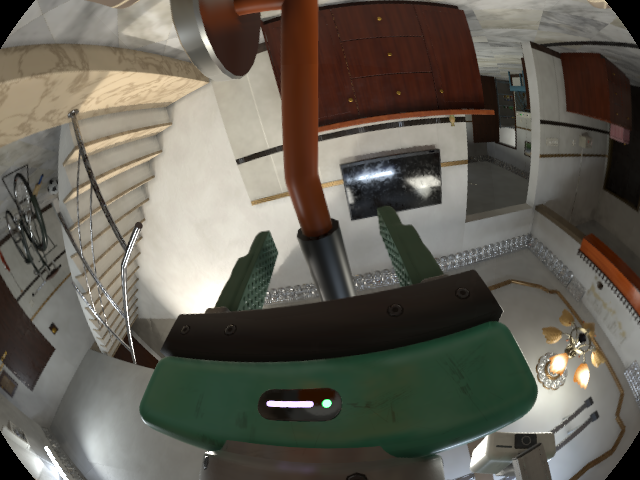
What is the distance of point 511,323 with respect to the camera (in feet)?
4.96

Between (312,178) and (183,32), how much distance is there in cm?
9.0

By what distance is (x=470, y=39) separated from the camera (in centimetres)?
86.0

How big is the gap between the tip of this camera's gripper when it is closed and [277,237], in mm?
2165

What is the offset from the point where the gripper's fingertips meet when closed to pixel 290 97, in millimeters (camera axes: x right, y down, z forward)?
(-17, -57, -67)

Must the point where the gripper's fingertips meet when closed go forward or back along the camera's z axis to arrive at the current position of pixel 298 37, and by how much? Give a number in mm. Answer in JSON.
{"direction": "back", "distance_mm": 83}

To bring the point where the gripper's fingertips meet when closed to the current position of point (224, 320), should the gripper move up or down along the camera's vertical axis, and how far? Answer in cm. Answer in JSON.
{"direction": "down", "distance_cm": 3.3}

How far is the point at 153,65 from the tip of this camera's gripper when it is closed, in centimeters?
156.5

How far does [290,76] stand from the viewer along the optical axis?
0.08 metres

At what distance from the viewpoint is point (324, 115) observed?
1.26 m

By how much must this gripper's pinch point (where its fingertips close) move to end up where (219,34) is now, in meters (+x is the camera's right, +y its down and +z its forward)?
(-0.045, -0.080, -0.094)

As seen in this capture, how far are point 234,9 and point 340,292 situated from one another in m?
0.17

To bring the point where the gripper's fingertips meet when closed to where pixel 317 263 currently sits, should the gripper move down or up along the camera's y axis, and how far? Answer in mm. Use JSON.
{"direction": "down", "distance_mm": 19}

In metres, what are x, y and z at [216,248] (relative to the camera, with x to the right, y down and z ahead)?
(-1.173, 0.096, 2.361)

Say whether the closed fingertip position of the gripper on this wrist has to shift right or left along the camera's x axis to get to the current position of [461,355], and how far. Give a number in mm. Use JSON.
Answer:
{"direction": "right", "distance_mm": 28}

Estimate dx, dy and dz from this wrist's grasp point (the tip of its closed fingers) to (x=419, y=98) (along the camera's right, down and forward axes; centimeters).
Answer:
(64.5, -91.6, 100.9)

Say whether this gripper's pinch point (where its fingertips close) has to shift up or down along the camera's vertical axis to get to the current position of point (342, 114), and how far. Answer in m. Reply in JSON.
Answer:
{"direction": "up", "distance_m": 0.781}

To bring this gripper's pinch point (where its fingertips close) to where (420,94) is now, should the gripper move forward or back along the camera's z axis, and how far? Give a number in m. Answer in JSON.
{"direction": "forward", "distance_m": 0.993}

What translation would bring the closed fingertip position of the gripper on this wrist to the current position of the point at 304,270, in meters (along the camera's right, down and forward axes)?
(-0.177, 0.347, 2.336)
